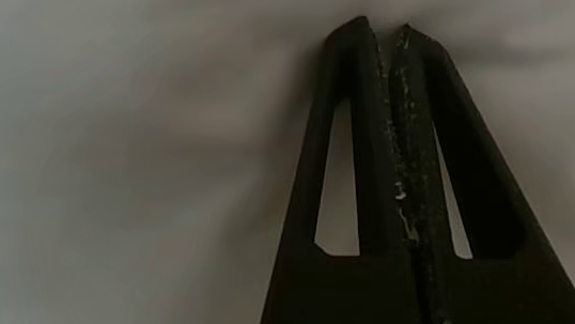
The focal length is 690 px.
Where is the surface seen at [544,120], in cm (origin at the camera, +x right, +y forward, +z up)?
(6.2, 16.3, 1.0)

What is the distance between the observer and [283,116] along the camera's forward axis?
16.1cm

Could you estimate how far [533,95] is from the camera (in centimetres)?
16.2

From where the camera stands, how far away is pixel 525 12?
0.15 metres

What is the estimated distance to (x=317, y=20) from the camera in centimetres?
15.4

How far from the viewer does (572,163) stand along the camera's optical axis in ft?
0.53

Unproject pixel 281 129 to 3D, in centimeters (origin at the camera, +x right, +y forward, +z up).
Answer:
(-0.1, 16.2, 0.8)

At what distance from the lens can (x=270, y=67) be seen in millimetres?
158

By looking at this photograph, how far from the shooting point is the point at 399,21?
155 mm

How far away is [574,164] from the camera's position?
161mm

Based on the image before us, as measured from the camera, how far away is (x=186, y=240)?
0.540 feet

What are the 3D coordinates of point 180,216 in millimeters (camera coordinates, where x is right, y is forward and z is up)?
(-24, 165, -12)

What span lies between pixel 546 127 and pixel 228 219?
0.258 feet
